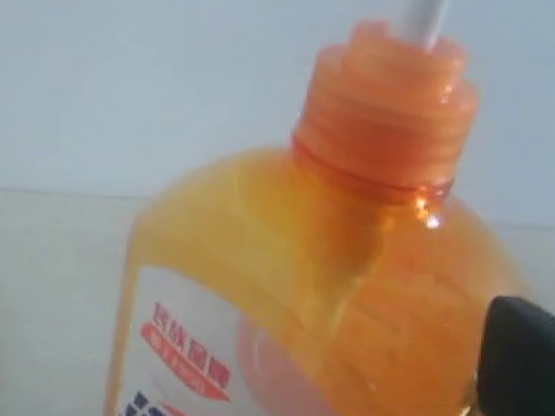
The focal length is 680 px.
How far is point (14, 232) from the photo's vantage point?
484 millimetres

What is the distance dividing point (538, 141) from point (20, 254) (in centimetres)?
43.0

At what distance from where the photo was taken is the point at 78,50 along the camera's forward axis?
478mm

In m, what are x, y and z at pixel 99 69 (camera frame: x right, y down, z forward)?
(-0.128, -0.100, 0.488)

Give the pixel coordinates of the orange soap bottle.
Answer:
(294, 353)

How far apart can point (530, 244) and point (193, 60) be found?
343mm

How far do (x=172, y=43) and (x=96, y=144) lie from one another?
0.10 m

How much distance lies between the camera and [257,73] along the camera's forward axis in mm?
513

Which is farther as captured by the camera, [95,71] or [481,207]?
[481,207]

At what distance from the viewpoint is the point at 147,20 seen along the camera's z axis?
476 mm

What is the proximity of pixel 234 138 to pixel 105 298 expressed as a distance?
0.551ft

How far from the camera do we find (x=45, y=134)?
507mm

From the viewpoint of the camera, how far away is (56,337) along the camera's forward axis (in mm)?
403

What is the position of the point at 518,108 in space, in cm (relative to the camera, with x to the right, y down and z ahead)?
(19.8, -8.3, 57.6)

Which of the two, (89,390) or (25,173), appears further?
(25,173)

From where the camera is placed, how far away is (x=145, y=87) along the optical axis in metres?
0.50

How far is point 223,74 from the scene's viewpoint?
0.51 metres
